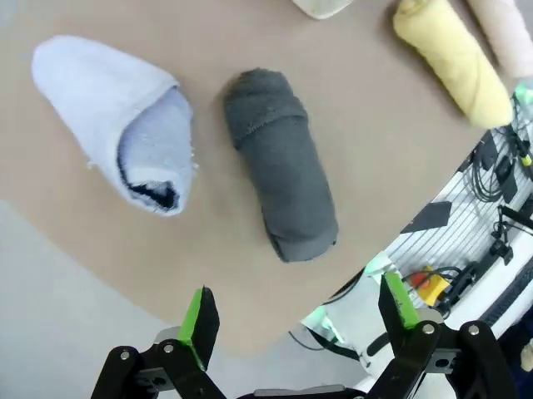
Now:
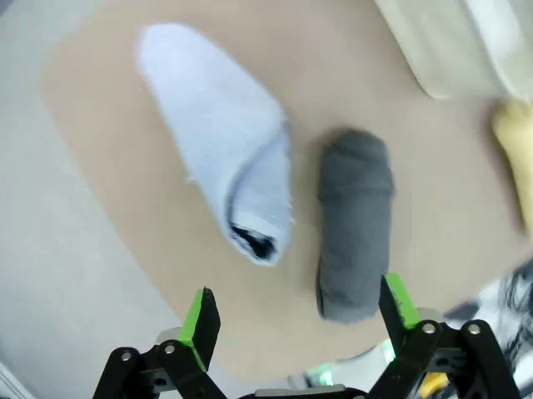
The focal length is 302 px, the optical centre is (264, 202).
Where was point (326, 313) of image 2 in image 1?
[287, 256]
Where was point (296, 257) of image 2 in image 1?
[240, 214]
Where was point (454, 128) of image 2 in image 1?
[351, 40]
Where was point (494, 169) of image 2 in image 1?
[408, 67]
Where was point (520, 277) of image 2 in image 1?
[480, 167]
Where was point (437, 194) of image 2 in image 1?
[357, 107]
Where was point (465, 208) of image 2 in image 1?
[392, 112]
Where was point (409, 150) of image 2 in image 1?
[312, 75]
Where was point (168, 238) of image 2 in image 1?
[117, 240]
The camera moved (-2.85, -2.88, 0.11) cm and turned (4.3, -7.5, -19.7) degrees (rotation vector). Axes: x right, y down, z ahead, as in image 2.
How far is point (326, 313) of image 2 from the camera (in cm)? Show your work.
Match in image 1: (287, 256)
Lens distortion: too large to triangulate
Depth ≈ 31.5 cm
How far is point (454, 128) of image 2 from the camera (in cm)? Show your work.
Match in image 1: (351, 40)
Lens distortion: too large to triangulate
Depth ≈ 30.7 cm
